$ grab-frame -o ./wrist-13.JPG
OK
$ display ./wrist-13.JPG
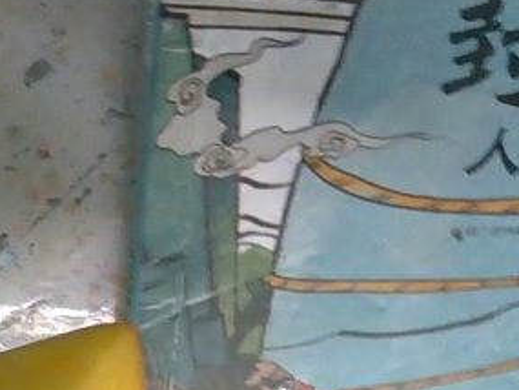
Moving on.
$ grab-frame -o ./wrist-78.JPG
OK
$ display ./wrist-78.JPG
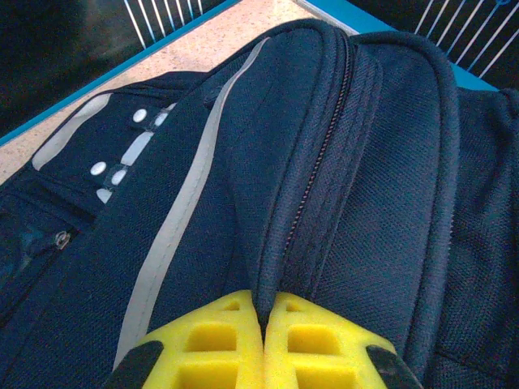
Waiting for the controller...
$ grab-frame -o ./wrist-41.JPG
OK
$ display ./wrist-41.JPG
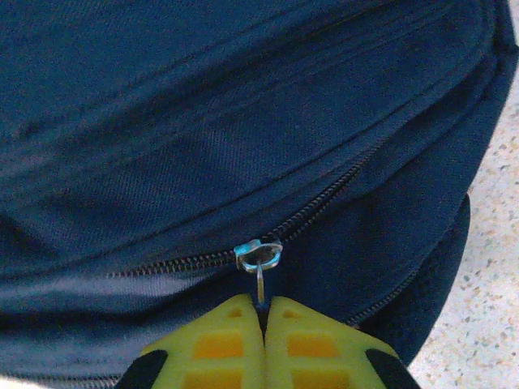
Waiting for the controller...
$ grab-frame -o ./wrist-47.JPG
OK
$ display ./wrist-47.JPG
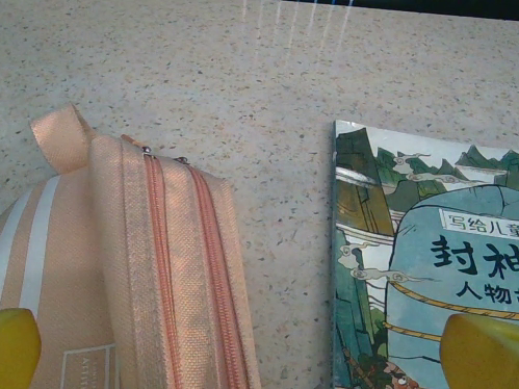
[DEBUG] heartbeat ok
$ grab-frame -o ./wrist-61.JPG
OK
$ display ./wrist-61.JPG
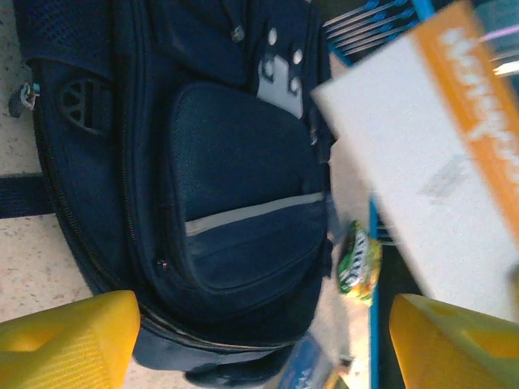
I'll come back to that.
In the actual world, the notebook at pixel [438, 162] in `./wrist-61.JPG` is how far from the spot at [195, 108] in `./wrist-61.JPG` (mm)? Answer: 153
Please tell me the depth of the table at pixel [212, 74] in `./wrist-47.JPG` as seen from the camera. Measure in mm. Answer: 300
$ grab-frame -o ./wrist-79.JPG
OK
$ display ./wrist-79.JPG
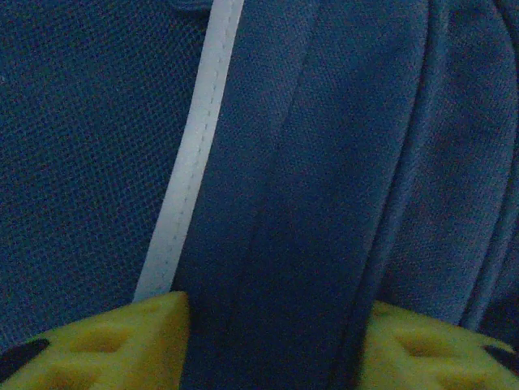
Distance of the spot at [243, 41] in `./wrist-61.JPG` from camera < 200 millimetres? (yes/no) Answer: No.
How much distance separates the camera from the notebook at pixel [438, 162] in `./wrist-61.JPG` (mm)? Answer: 173
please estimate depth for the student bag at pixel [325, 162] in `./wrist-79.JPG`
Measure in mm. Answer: 79
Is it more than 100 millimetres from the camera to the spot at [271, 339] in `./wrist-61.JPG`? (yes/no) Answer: Yes.
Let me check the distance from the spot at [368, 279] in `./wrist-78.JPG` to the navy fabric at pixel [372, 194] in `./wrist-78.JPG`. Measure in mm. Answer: 26
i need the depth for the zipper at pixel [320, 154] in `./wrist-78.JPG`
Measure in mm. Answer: 91
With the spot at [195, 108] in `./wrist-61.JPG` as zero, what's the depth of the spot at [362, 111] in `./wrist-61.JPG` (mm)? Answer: -60
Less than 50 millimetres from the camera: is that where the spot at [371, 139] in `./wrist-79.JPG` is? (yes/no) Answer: No.
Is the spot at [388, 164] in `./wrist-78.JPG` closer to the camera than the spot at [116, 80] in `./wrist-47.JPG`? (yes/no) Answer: Yes.
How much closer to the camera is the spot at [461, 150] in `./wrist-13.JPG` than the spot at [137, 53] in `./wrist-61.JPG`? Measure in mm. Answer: 68
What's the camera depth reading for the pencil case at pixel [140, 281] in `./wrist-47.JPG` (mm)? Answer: 131
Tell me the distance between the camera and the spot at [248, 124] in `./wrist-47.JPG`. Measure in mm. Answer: 264
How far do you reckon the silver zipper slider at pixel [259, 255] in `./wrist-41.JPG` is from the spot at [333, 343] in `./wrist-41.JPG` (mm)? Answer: 42
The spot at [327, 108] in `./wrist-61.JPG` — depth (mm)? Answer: 146
